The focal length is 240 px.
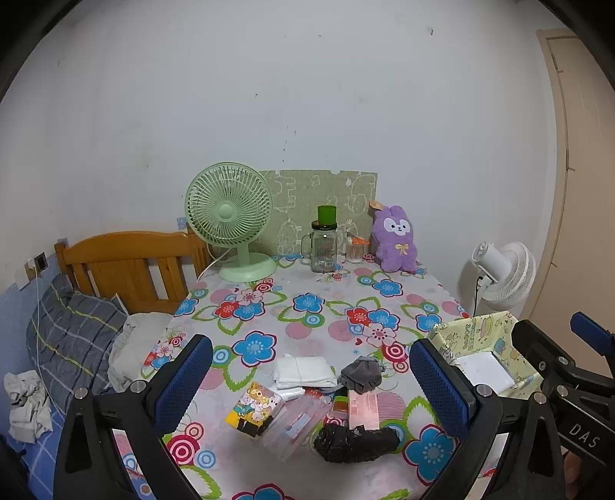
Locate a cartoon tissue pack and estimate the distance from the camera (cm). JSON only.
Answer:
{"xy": [255, 409], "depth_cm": 27.2}

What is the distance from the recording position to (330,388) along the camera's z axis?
12.55 inches

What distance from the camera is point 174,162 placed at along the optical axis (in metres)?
0.651

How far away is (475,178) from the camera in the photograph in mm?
718

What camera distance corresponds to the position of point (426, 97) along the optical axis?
1.932ft

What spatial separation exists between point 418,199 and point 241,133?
25.23 inches

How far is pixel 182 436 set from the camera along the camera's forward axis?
238 millimetres

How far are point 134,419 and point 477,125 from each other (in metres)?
1.090

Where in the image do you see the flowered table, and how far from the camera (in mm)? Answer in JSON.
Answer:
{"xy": [307, 307], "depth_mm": 542}

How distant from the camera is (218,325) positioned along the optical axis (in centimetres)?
47.4

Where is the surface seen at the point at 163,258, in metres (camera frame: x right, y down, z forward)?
(-0.548, -0.040, 0.765)

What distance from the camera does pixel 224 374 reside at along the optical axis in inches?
14.13

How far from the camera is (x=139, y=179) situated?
654 millimetres

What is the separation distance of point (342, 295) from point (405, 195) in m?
0.441

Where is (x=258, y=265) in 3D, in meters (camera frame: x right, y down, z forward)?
(-0.152, -0.010, 0.693)

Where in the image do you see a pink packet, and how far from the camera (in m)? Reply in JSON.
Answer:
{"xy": [363, 407], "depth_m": 0.271}

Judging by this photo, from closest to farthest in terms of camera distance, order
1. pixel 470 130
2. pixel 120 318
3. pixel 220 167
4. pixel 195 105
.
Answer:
pixel 220 167 < pixel 195 105 < pixel 470 130 < pixel 120 318

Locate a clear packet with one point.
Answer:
(296, 423)

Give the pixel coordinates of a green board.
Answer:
(318, 200)

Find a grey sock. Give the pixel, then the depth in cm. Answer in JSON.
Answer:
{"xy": [361, 378], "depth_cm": 28.7}

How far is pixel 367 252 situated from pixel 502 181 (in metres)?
0.708

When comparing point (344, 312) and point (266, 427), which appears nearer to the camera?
point (266, 427)
